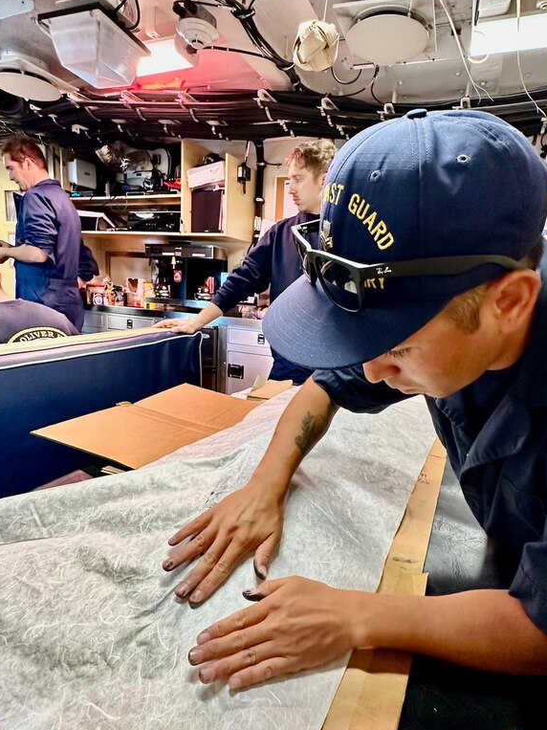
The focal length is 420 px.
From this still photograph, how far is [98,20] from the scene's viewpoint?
6.29 ft

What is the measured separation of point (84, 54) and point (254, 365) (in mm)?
2074

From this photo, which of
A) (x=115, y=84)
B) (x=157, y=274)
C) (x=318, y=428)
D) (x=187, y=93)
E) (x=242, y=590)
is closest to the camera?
(x=242, y=590)

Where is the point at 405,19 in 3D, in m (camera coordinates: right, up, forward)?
(0.52, 1.34, 1.59)

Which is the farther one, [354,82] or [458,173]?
[354,82]

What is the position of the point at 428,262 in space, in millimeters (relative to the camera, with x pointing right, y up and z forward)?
(171, 111, 443)

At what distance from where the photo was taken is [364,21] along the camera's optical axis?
1.61 metres

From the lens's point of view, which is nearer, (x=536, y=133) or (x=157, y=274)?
(x=536, y=133)

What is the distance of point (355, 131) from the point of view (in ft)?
9.49

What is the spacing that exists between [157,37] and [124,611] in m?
3.18

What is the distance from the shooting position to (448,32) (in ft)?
6.69

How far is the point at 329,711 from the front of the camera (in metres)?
0.47

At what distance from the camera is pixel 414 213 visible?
1.45 ft

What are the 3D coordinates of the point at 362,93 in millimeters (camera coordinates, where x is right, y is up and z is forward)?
(638, 1905, 2888)

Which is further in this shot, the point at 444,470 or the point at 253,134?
the point at 253,134

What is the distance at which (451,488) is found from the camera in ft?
3.22

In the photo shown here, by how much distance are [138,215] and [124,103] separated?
3.15ft

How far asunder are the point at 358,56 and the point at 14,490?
2326mm

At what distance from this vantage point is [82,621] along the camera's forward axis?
1.80 feet

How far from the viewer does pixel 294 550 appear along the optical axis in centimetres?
67

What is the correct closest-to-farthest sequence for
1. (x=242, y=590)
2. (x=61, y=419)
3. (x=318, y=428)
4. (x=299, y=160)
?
(x=242, y=590) → (x=318, y=428) → (x=61, y=419) → (x=299, y=160)

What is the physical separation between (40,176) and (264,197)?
178 cm

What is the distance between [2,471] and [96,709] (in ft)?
3.51
